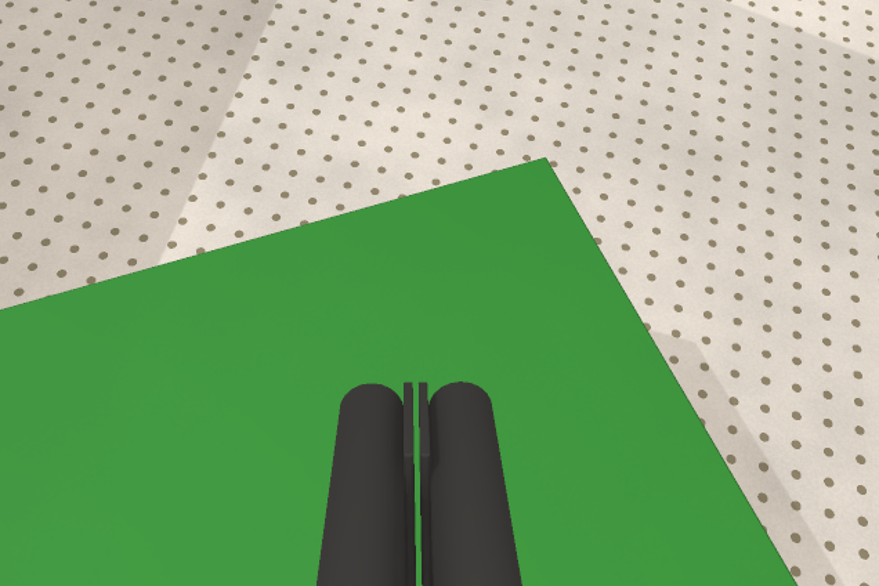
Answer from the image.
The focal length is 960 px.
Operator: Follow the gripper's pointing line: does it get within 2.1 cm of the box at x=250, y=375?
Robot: no
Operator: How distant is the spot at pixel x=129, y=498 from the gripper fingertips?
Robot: 9.2 cm
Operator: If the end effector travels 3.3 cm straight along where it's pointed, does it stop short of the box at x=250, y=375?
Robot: yes
